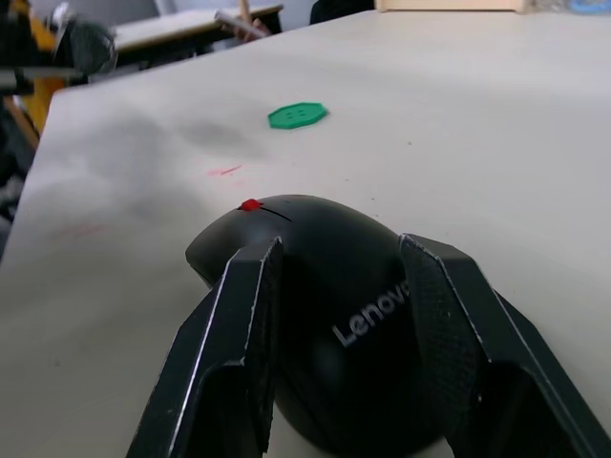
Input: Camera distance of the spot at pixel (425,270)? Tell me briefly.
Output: Roughly 8.2 centimeters.
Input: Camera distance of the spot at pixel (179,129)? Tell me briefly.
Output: Roughly 30.2 centimeters.
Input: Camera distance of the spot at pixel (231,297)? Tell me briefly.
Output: Roughly 6.7 centimeters.
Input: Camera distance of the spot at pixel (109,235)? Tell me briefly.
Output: Roughly 18.4 centimeters.
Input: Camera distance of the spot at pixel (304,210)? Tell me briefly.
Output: Roughly 12.3 centimeters.
